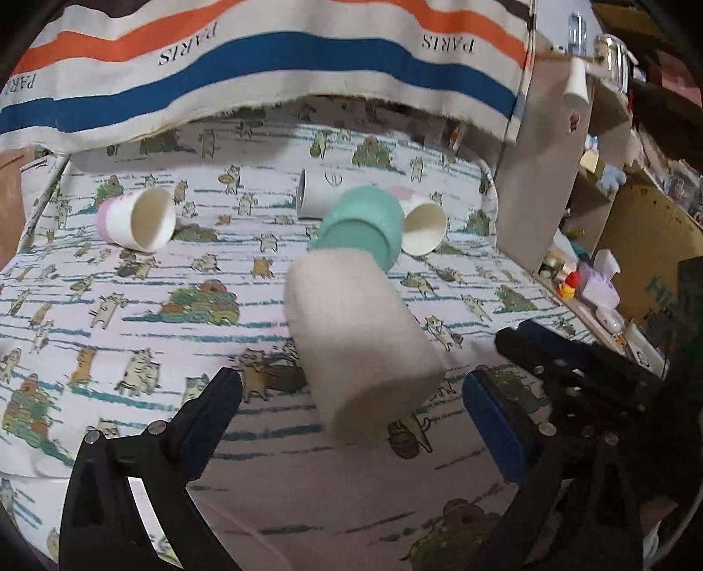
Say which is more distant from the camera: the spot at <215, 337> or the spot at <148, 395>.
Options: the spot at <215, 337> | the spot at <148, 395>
the spot at <215, 337>
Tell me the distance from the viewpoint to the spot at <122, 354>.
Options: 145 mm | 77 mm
145 mm
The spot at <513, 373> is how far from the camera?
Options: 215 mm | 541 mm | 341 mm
215 mm
